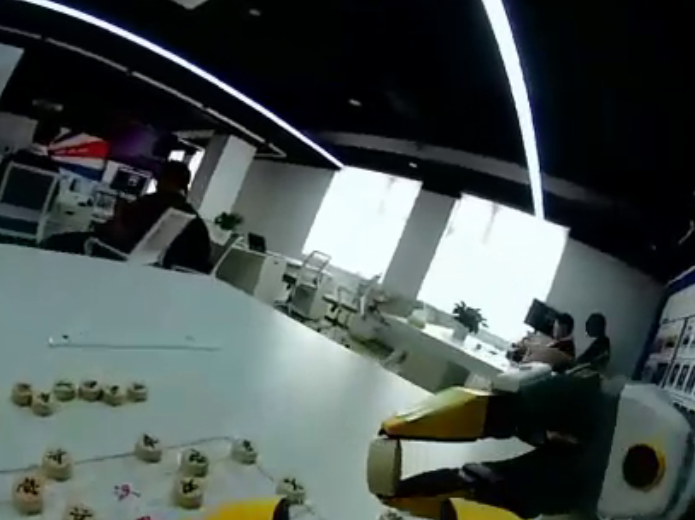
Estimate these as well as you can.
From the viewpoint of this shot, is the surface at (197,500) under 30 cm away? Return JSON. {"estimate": true}
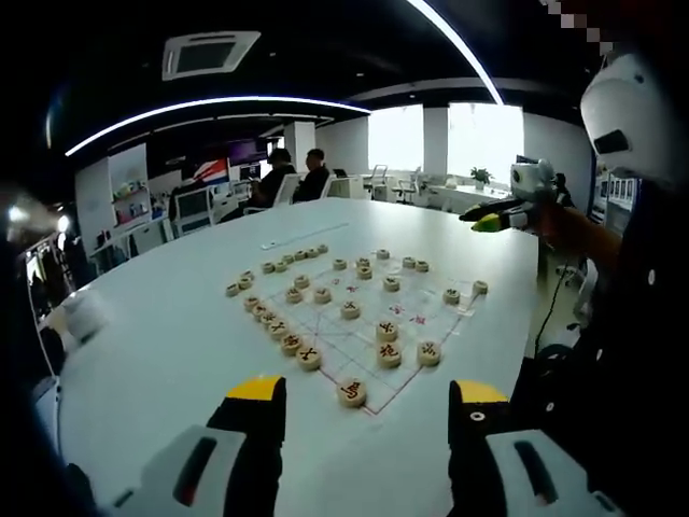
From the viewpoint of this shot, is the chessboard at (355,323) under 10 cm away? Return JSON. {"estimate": false}
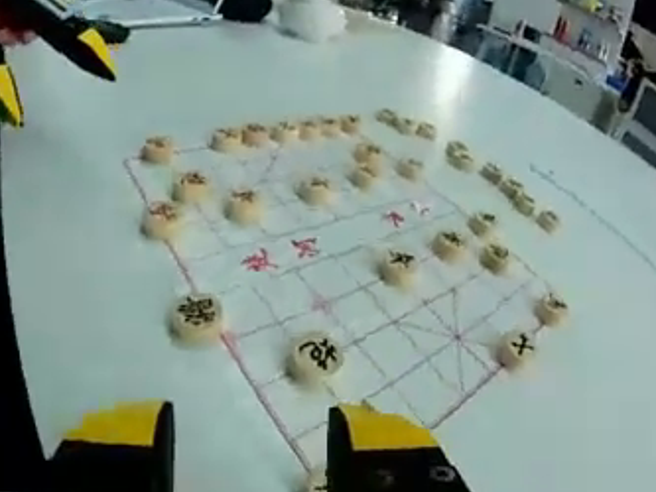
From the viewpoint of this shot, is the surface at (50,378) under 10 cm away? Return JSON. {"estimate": false}
